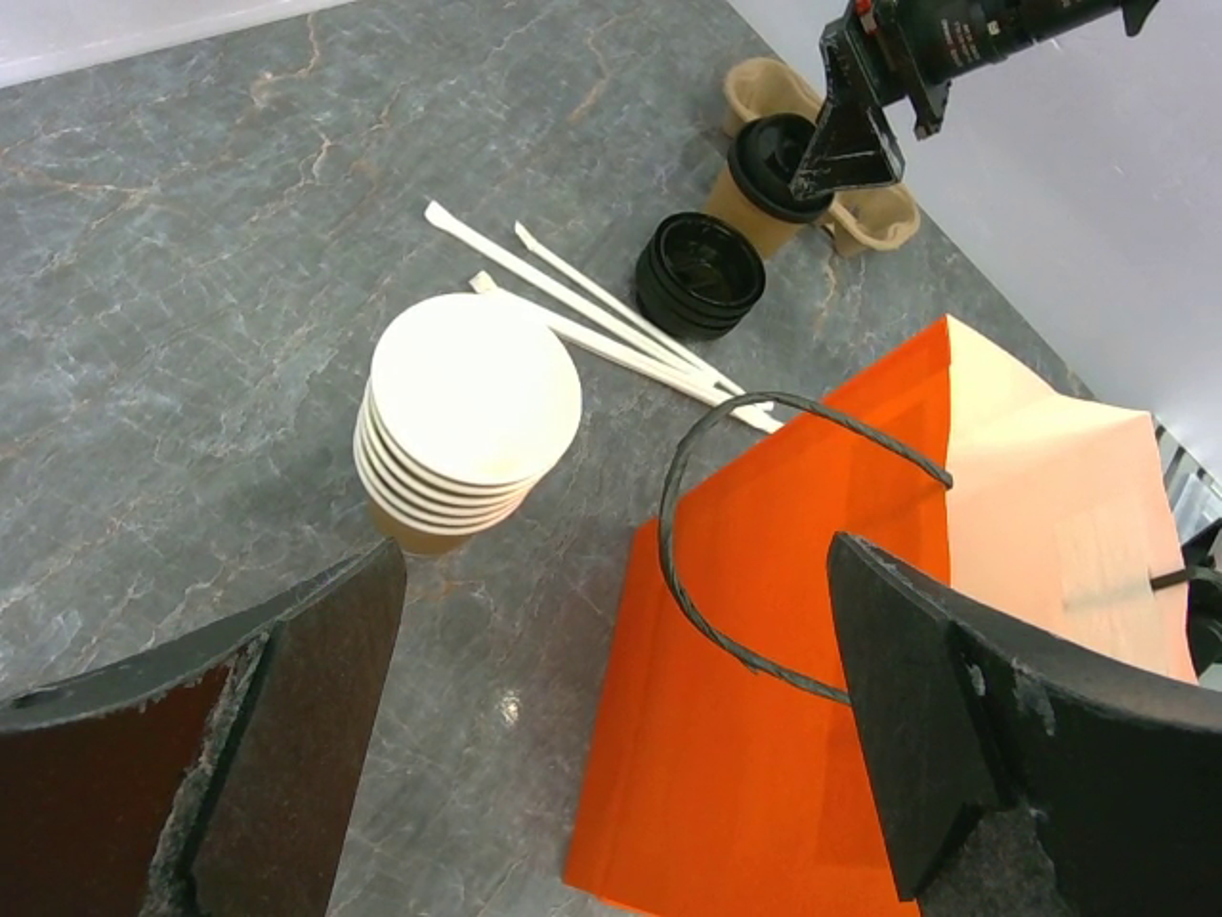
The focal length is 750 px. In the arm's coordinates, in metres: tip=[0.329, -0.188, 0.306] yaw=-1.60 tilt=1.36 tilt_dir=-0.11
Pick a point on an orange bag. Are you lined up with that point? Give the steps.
Orange bag: pixel (728, 803)
Going straight down, the gripper lands at: (430, 729)
Error right in the image ≈ 0.093 m
Error up in the image ≈ -0.040 m
Image right, in the arm's axes = (cos(yaw), sin(yaw)) = (cos(-1.60), sin(-1.60)) = (-0.029, -1.000)
Image up, in the arm's axes = (-sin(yaw), cos(yaw)) = (1.000, -0.029)
Move = error right * image right + error up * image up = 0.093 * (-0.029, -1.000) + (-0.040) * (1.000, -0.029) = (-0.043, -0.092) m
Target = tip + move = (0.329, -0.188) + (-0.043, -0.092) = (0.286, -0.280) m
Length of the move = sqrt((-0.043)^2 + (-0.092)^2) = 0.102 m
Lined up (within 0.02 m)? 0.102 >= 0.02, so no
